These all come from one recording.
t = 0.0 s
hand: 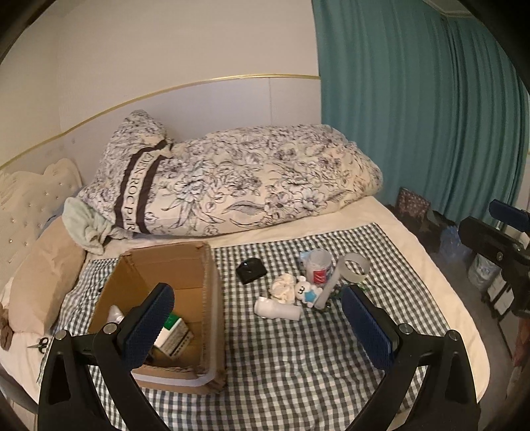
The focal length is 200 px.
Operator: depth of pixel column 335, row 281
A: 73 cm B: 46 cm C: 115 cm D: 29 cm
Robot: B
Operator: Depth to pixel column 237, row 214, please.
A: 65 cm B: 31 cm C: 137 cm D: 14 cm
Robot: A
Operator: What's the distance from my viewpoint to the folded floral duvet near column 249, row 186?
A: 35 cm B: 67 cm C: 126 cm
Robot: B
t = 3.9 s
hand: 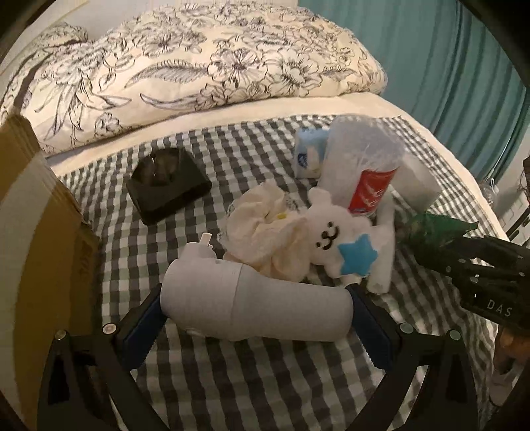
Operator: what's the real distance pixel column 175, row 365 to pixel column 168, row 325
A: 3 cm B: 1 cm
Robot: A
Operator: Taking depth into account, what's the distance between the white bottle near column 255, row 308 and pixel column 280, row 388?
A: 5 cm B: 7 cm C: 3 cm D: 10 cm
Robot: B
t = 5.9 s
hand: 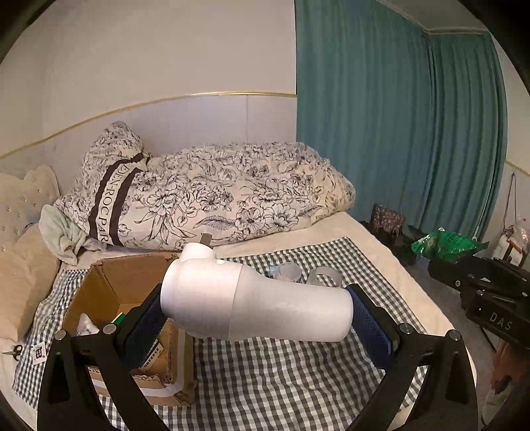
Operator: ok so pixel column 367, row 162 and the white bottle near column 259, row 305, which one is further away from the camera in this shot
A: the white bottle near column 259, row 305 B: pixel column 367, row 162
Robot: B
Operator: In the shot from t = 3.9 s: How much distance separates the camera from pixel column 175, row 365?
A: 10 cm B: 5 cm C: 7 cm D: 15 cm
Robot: A
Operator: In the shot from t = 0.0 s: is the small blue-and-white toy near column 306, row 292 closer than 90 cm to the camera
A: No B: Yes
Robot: B
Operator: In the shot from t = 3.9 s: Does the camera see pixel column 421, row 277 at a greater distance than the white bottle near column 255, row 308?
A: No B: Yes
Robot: B
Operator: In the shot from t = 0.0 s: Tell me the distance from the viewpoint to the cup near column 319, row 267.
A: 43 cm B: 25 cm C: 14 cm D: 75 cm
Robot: A
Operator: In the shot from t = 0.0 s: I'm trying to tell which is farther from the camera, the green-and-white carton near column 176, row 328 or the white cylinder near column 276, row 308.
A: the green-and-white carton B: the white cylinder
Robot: B
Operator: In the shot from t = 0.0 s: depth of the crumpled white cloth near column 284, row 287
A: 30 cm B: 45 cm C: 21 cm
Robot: B
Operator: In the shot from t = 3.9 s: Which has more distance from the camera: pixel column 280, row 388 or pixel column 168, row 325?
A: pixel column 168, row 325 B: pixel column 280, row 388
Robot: A
